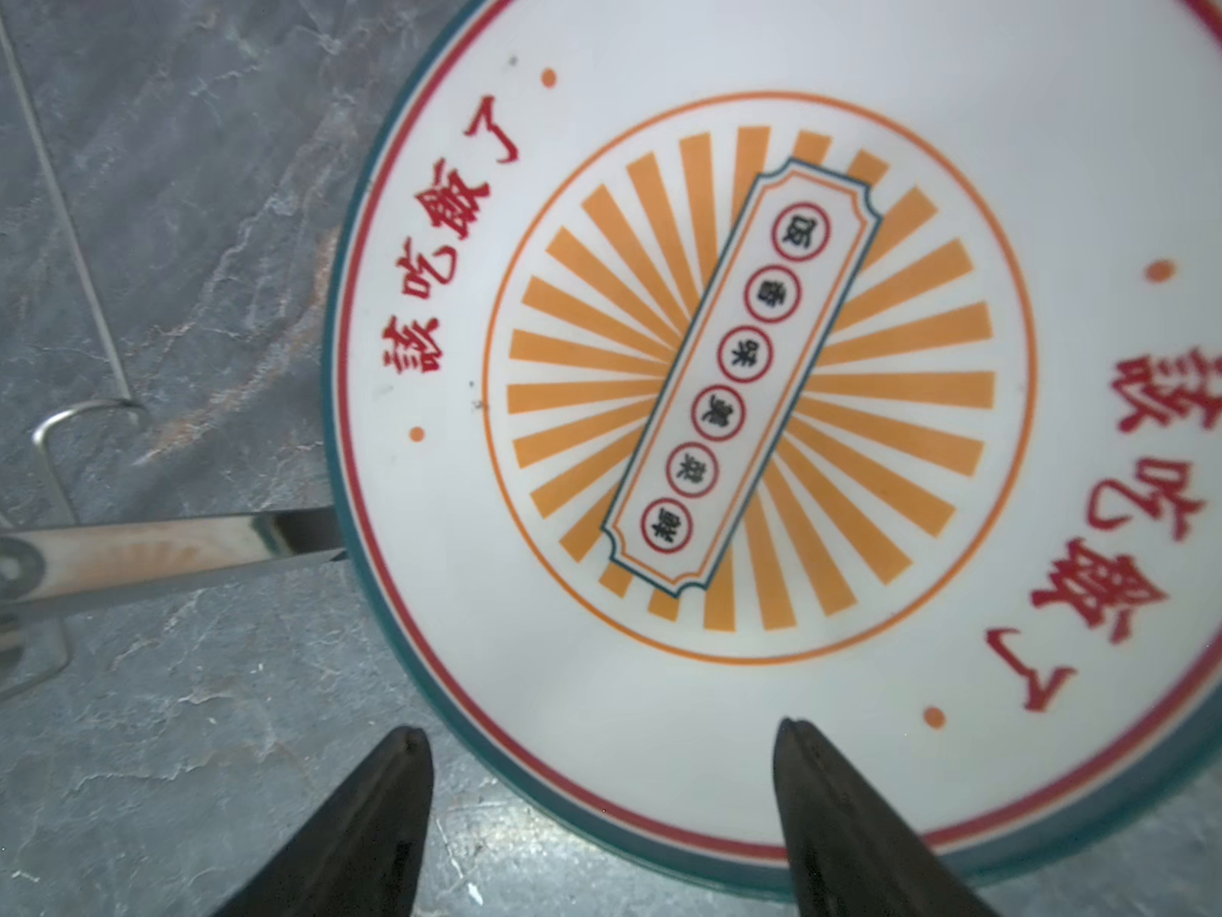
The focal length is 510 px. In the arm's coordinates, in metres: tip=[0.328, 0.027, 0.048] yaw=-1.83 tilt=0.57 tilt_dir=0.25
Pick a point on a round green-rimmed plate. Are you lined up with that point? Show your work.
Round green-rimmed plate: at (838, 319)
Where the gripper would land: (623, 697)
Error right in the picture: about 0.046 m
Error up in the picture: about 0.079 m
Picture right, in the arm's axes = (cos(yaw), sin(yaw)) = (cos(-1.83), sin(-1.83)) = (-0.256, -0.967)
Picture up, in the arm's axes = (-sin(yaw), cos(yaw)) = (0.967, -0.256)
Move = error right * picture right + error up * picture up = 0.046 * (-0.256, -0.967) + 0.079 * (0.967, -0.256) = (0.065, -0.065) m
Goal = tip + move = (0.328, 0.027) + (0.065, -0.065) = (0.393, -0.038) m
Length of the move = sqrt(0.065^2 + (-0.065)^2) = 0.092 m
Lined up (within 0.02 m)? 0.092 >= 0.02, so no
